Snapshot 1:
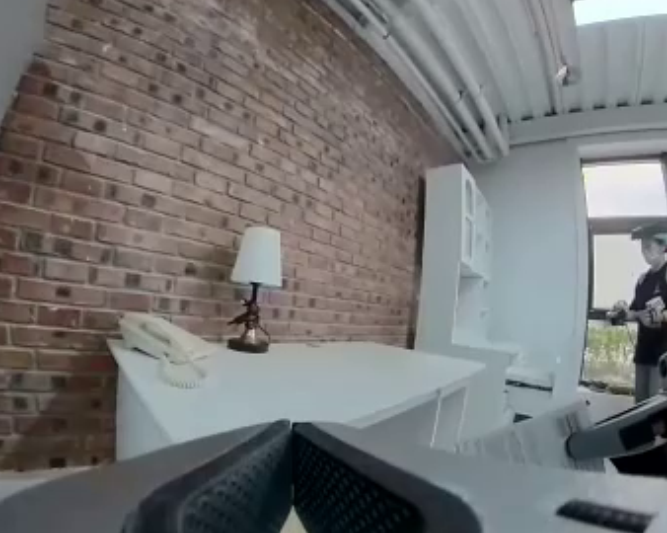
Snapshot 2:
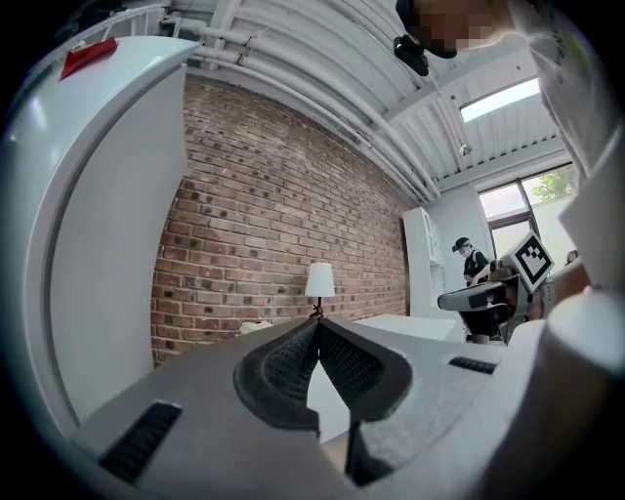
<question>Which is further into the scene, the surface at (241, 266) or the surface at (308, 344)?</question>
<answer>The surface at (241, 266)</answer>
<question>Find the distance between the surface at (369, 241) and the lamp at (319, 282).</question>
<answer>758 millimeters</answer>
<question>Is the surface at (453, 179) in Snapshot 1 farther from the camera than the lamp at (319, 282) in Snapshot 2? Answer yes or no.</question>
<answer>Yes</answer>
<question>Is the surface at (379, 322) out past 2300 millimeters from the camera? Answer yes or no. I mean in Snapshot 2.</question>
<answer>No</answer>
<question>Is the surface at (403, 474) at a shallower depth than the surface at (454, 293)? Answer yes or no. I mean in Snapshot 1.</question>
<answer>Yes</answer>
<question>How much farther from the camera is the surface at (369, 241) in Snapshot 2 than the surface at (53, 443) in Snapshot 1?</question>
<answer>774 millimeters</answer>
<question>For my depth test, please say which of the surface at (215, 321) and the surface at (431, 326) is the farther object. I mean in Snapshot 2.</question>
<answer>The surface at (431, 326)</answer>
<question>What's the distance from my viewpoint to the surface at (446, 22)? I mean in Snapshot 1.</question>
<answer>1710 millimeters</answer>
